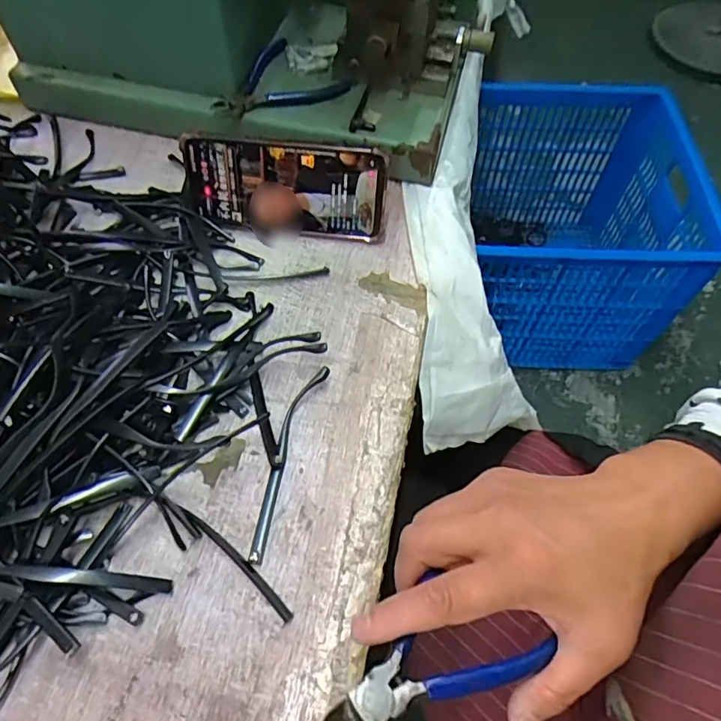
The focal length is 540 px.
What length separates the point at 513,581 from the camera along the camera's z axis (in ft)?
0.73

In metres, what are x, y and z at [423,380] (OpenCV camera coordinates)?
(0.051, 0.016, 0.439)

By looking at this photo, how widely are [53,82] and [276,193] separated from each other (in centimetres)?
28.0

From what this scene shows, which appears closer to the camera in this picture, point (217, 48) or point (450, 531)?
point (450, 531)

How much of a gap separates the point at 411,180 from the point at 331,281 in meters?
0.14

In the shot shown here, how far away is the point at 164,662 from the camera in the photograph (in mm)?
310

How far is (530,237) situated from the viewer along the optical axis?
1501 millimetres

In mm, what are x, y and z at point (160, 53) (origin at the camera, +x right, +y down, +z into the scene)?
(-185, -284, 502)

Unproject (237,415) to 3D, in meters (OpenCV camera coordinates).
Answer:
(-0.088, 0.039, 0.387)

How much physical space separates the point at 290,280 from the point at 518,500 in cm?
27.0

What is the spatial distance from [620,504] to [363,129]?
0.38 meters

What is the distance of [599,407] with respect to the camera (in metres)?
1.22

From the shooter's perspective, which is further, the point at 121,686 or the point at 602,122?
the point at 602,122

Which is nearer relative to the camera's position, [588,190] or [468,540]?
[468,540]

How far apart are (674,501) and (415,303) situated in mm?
242

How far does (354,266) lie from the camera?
1.519 feet

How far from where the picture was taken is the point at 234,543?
0.34 meters

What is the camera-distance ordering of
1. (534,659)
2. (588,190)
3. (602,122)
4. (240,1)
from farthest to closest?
(588,190) → (602,122) → (240,1) → (534,659)

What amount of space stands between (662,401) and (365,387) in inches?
41.90

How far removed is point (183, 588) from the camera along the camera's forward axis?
0.33 meters

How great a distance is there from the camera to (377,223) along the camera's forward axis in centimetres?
46.4

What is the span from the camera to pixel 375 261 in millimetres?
464

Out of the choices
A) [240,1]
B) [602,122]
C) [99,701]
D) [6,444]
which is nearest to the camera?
[99,701]
